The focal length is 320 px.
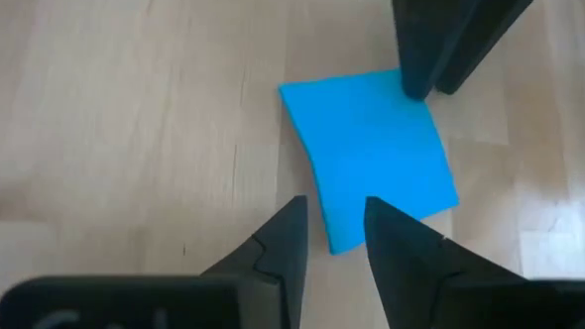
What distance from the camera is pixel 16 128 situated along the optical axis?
0.357 feet

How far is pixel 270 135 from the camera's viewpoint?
0.456 feet

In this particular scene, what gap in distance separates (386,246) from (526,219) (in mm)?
151

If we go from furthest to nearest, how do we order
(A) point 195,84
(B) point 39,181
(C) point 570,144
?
(C) point 570,144 > (A) point 195,84 > (B) point 39,181

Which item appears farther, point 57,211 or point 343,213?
point 343,213

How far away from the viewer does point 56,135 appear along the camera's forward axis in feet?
0.368

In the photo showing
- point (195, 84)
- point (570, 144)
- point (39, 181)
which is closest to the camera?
point (39, 181)

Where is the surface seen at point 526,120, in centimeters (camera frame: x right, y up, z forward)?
(15.2, 2.9, 20.1)

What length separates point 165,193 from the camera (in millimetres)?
120

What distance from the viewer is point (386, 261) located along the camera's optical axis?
0.083 meters

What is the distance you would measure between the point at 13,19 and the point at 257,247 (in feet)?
0.401

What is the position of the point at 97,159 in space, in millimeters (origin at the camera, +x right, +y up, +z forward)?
(-69, 2, 115)

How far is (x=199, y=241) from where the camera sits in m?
0.121

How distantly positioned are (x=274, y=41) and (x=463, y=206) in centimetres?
12.9

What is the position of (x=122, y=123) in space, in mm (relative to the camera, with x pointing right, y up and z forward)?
(-63, 15, 120)

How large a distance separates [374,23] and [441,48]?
0.153 ft

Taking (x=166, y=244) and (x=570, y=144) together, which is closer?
(x=166, y=244)

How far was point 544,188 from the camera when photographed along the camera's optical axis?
0.634 ft

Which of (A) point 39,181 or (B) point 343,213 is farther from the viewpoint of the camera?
(B) point 343,213

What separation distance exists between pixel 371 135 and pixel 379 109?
0.015 metres

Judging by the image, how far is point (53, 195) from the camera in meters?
0.108

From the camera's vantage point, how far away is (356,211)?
0.141 metres

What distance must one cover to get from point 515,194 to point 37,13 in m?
0.244
